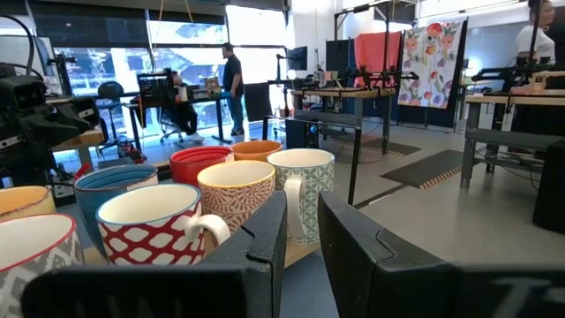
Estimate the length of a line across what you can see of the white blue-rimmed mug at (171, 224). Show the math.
Physical size ≈ 10.0 cm
Endpoints: (98, 224), (226, 224)
Size in pixels = 226 - 98 = 128 px
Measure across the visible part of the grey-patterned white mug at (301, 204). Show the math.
Physical size ≈ 11.8 cm
Endpoints: (301, 148), (301, 244)
Size in pixels = 244 - 148 = 96 px
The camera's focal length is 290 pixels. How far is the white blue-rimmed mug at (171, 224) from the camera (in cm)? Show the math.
Distance = focal length × physical size / size in pixels = 290 × 10.0 / 128 = 22.7 cm
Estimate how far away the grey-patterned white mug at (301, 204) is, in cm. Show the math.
Distance = focal length × physical size / size in pixels = 290 × 11.8 / 96 = 35.6 cm
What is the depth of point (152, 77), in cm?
301.4
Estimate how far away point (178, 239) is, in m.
0.239
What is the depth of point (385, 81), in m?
3.310
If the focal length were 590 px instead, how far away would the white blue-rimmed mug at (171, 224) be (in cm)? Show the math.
Distance = focal length × physical size / size in pixels = 590 × 10.0 / 128 = 46.1 cm
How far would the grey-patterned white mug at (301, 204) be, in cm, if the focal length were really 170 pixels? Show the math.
Distance = focal length × physical size / size in pixels = 170 × 11.8 / 96 = 20.9 cm
